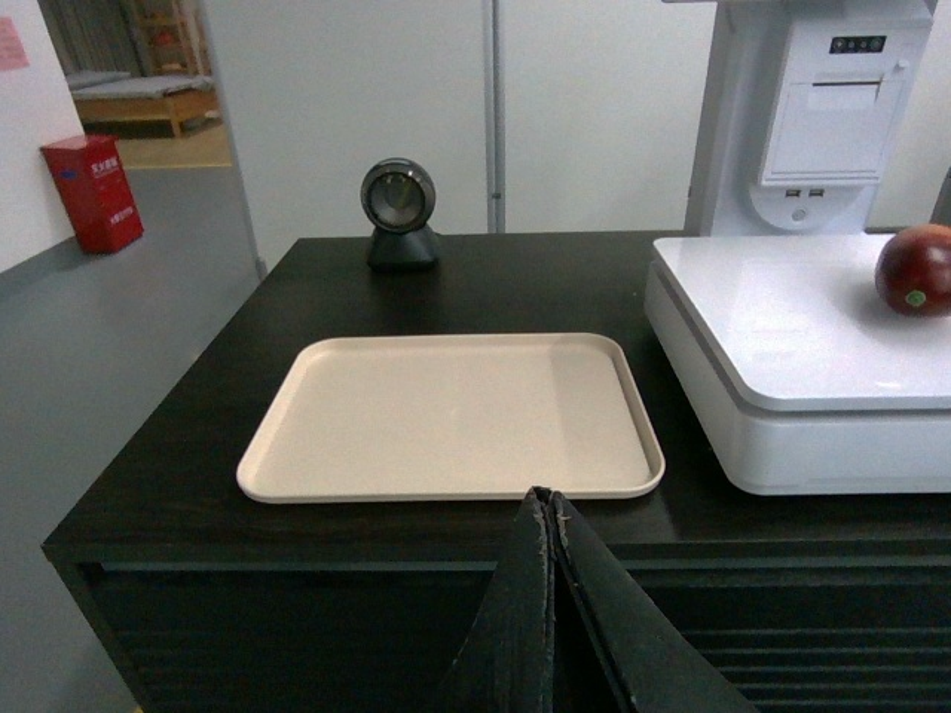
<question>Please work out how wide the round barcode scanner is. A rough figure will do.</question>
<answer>8 cm</answer>
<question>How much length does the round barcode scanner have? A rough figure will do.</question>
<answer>13 cm</answer>
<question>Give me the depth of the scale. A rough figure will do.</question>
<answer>35 cm</answer>
